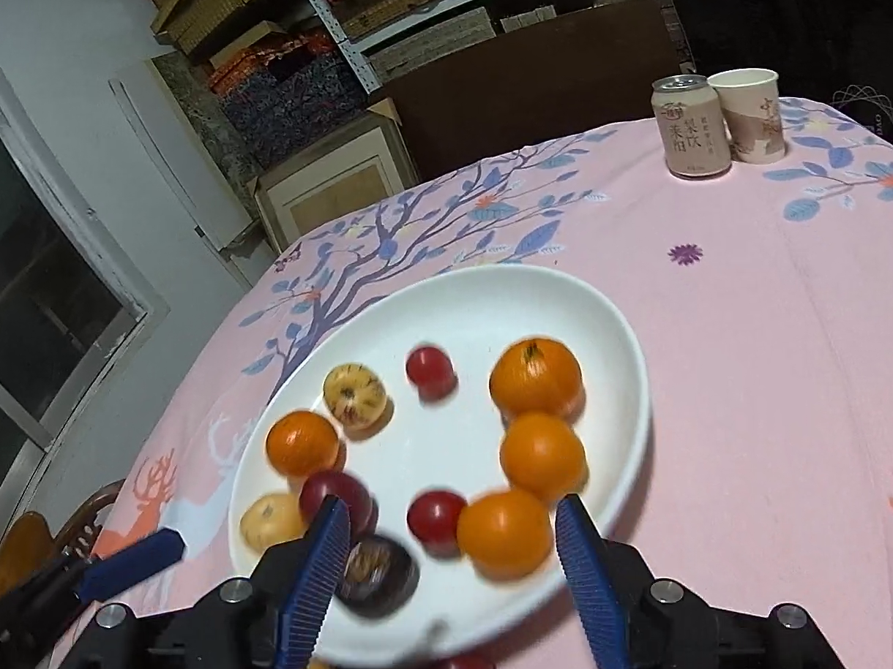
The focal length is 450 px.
With the plate at <473, 312> as the fixed target, is the paper cup moved down or up in the image?
a. up b. down
b. down
Would a finger opening of 2 inches be too small for the red tomato at <428, 365>?
a. No b. Yes
a. No
Would a person carrying the plate at <473, 312> over to the paper cup have to move it toward the right or the left side of the photo?
a. right b. left
a. right
To reach the red tomato at <428, 365>, does the paper cup need to go left or right, judging by the image?
a. right b. left
b. left
For reaching the red tomato at <428, 365>, does the paper cup go up or down in the picture?
a. down b. up
a. down
